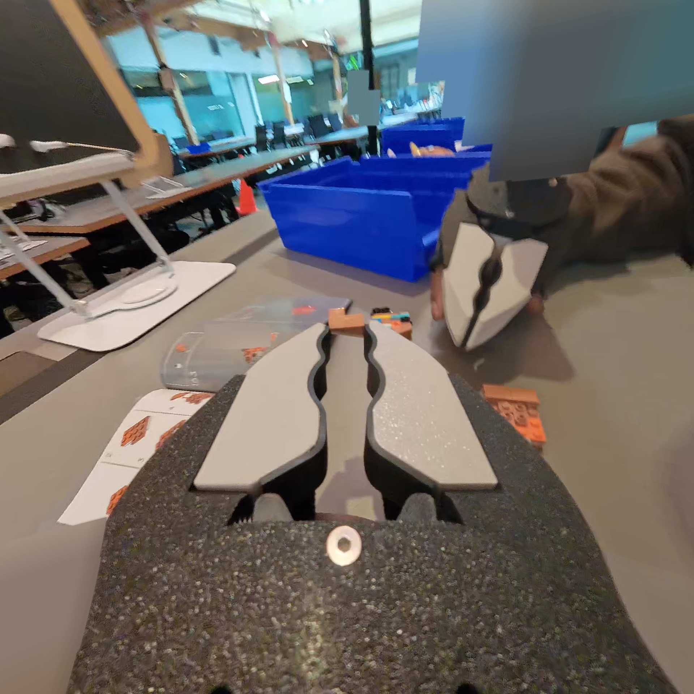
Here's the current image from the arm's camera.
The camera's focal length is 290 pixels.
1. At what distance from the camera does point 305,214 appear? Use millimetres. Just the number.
416
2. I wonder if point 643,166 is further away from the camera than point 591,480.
Yes
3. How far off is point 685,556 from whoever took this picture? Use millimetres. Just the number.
132
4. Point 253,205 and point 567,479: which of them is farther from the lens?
point 253,205
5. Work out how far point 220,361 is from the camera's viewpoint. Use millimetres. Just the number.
232
